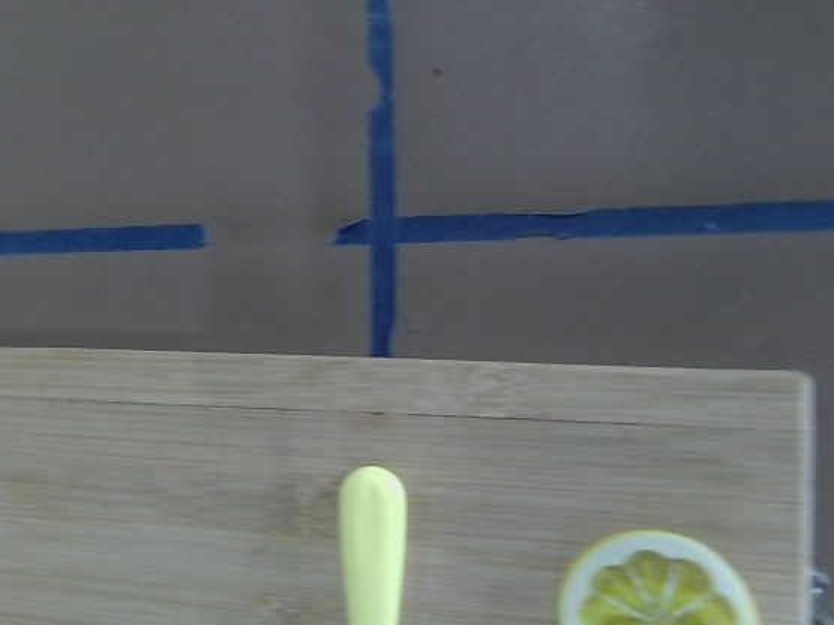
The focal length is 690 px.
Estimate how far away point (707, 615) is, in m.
0.212
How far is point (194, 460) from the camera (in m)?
0.267
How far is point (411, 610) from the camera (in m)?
0.242
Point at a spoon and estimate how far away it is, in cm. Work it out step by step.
Pixel: (369, 493)
Opposite edges: (345, 592), (401, 592)
Size in pixels = 401 - 345 = 56 px
Physical size ~ 2.0 cm
Depth = focal length * physical size / size in pixels = 690 * 2.0 / 56 = 24.6 cm
